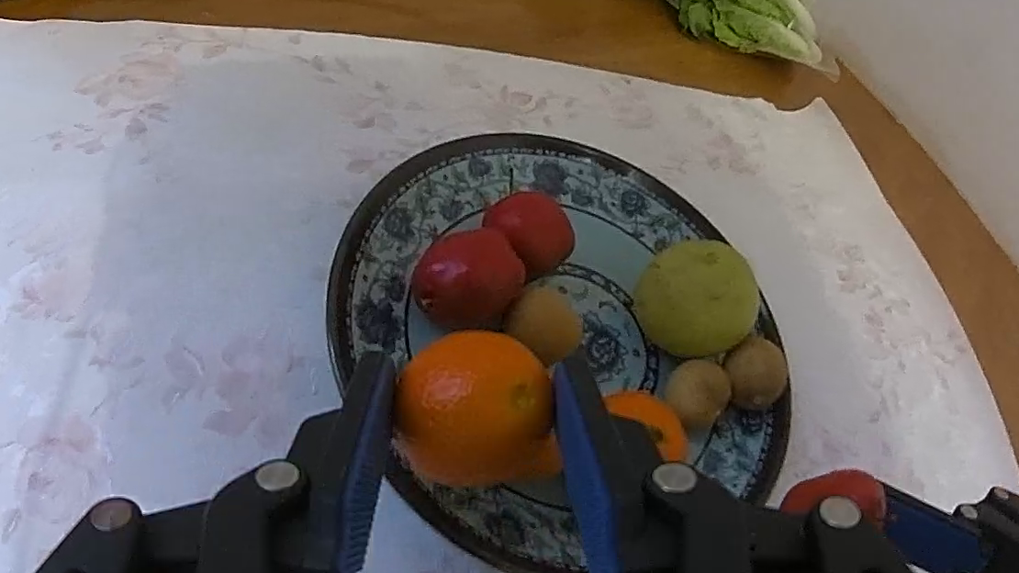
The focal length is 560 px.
If the two objects were slid sideways until they lined up along the camera's line of sight, which would be blocked from view, the orange at (474, 399) or the kiwi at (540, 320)?
[1] the kiwi
[2] the orange
Answer: 1
Using a heat-style depth colormap where near is light and far is dark, would the orange at (474, 399) or the kiwi be the lighter patch? Pick the orange at (474, 399) or the kiwi.
[1] the orange
[2] the kiwi
Answer: 1
